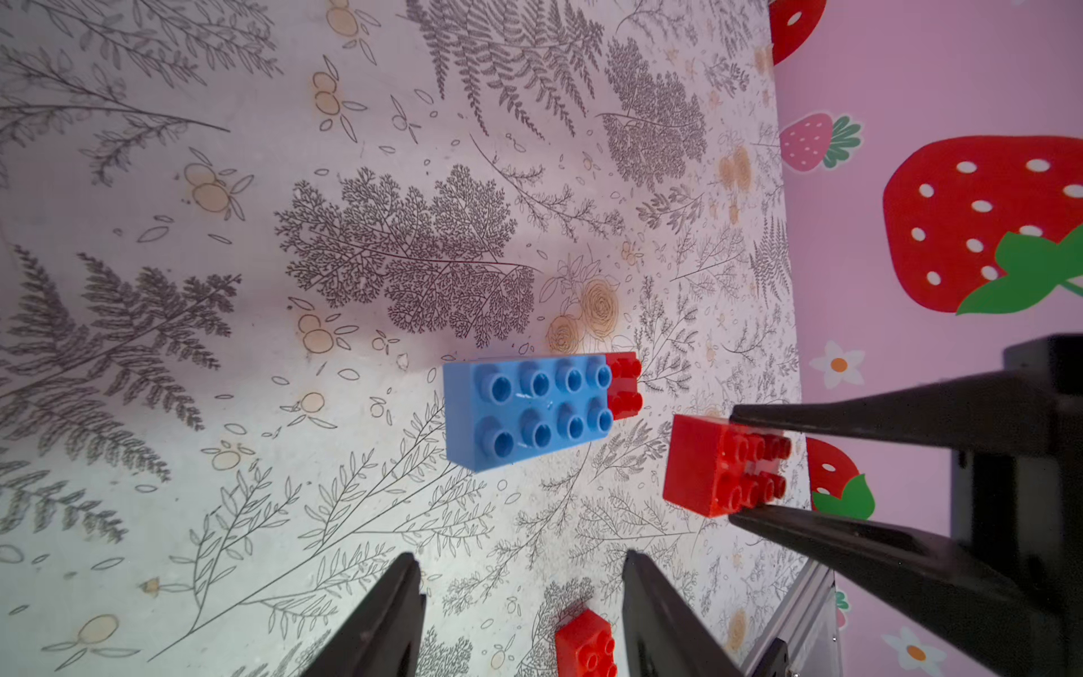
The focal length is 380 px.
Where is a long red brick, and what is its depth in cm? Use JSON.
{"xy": [726, 466], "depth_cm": 14.3}
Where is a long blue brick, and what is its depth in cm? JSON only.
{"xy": [528, 410], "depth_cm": 12.9}
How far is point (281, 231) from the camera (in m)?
0.155
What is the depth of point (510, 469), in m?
0.223
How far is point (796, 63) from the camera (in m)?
0.496
